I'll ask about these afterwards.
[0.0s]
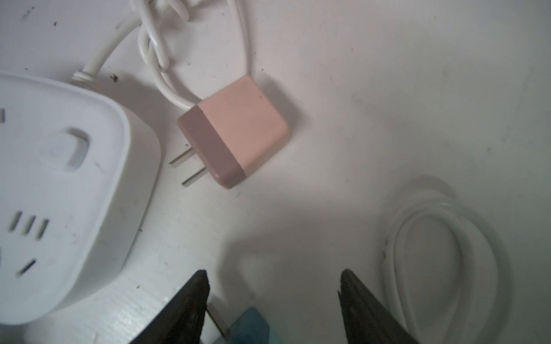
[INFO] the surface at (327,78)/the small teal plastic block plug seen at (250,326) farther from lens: The surface at (327,78)
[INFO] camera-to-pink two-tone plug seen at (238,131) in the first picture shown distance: 96 millimetres
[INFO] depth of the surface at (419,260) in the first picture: 111 millimetres
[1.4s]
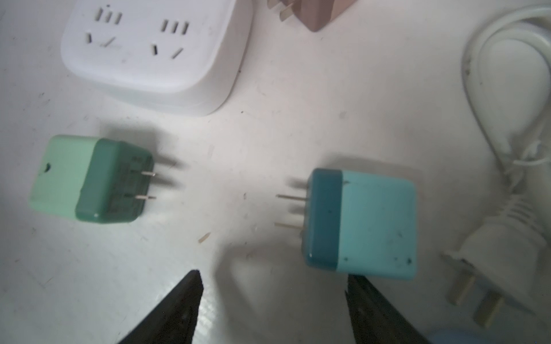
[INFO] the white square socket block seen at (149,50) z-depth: 102 millimetres
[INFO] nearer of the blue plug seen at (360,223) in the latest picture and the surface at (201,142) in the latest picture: The blue plug seen at (360,223) in the latest picture
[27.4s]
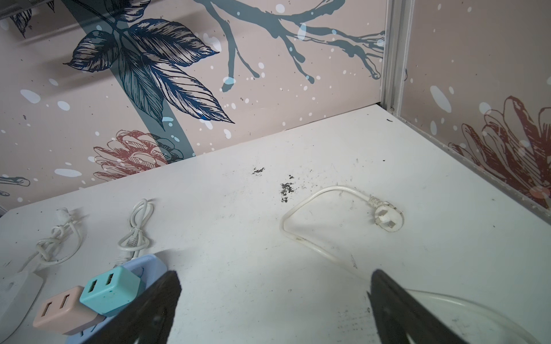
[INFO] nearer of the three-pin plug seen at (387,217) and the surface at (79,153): The three-pin plug seen at (387,217)
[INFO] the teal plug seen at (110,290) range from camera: 206 millimetres
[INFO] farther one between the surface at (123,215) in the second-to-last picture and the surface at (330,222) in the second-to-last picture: The surface at (123,215) in the second-to-last picture
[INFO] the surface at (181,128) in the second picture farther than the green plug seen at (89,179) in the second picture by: 29 millimetres
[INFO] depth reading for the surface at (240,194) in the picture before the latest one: 114 millimetres
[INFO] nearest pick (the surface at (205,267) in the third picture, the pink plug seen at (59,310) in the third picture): The pink plug seen at (59,310) in the third picture
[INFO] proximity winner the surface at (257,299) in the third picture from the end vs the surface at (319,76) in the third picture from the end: The surface at (257,299) in the third picture from the end
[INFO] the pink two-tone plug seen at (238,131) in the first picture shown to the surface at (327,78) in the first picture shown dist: 77 millimetres
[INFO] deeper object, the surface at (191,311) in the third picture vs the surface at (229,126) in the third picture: The surface at (229,126) in the third picture
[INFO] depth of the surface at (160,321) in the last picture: 80 millimetres
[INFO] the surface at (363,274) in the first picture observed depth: 109 millimetres
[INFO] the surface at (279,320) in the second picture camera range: 101 millimetres
